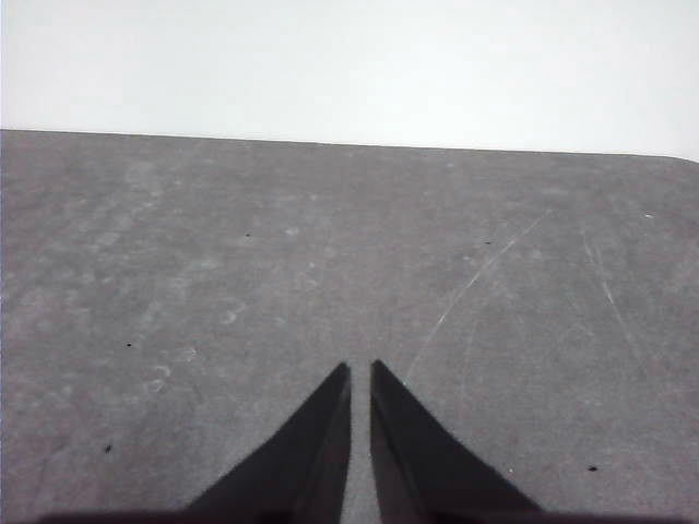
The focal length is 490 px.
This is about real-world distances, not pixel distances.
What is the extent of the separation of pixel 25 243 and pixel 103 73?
31.4cm

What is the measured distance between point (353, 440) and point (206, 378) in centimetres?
9.8

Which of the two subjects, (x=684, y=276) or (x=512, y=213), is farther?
(x=512, y=213)

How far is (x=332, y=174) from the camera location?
59.9cm

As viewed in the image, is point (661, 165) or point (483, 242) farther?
point (661, 165)

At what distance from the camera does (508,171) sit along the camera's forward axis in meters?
0.636

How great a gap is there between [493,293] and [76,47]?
1.933ft

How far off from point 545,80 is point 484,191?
194 millimetres

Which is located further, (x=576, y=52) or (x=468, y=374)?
(x=576, y=52)

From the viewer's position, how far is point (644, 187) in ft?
2.016

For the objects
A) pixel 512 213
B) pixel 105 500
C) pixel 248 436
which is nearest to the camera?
pixel 105 500

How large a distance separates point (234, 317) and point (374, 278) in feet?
0.381

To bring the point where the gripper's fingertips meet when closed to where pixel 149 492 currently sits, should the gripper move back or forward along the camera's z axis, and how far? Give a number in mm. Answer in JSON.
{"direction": "forward", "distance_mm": 109}

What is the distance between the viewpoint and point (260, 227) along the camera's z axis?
1.543 feet

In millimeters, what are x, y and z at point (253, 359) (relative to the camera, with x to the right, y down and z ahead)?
(-66, 63, 314)

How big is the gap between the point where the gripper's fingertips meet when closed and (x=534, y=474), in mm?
175

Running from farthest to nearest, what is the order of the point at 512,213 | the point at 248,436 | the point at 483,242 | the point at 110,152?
1. the point at 110,152
2. the point at 512,213
3. the point at 483,242
4. the point at 248,436

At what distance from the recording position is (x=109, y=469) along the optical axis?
0.241 metres

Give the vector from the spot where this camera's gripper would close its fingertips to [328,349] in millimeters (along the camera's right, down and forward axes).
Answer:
(-21, 29, 201)

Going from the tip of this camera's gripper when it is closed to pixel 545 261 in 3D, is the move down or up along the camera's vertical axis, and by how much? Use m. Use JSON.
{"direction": "up", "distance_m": 0.029}

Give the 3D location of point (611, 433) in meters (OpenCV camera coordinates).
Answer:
(0.141, 0.097, 0.277)

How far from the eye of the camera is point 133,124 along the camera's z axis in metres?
0.671

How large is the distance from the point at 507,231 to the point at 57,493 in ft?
1.342

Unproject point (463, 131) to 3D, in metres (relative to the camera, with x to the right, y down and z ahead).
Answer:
(0.145, -0.178, 0.679)

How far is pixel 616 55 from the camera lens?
24.74 inches

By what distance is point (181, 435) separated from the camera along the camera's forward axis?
261 mm

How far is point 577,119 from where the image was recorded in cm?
67.2
